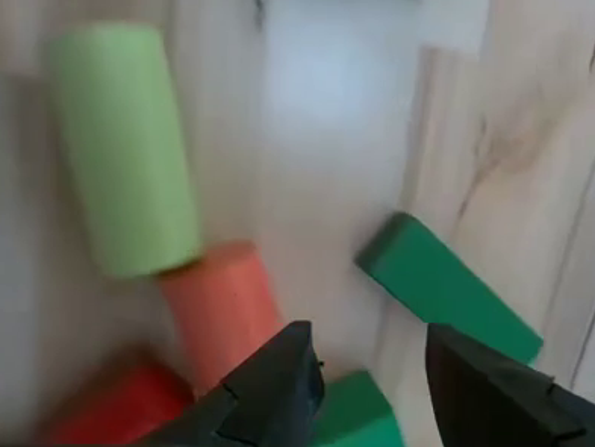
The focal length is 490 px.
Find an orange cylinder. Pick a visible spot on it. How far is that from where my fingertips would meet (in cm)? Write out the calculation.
Where the fingertips would meet: pixel (375, 341), depth ≈ 10.9 cm
Orange cylinder: pixel (218, 323), depth ≈ 13.4 cm
Ahead = object depth - fingertip depth = 13.4 - 10.9 = 2.5 cm
Right of the fingertips ≈ -4.0 cm
Down from the fingertips ≈ -0.1 cm
Total distance = √(ahead² + right² + down²) = √(2.5² + (-4.0)² + (-0.1)²) = 4.7 cm
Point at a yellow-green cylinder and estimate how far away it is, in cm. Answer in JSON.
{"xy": [123, 147], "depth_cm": 11.7}
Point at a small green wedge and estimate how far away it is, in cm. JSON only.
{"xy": [444, 287], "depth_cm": 16.3}
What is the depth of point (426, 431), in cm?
19.3
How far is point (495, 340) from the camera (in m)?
0.172
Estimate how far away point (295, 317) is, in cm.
16.8
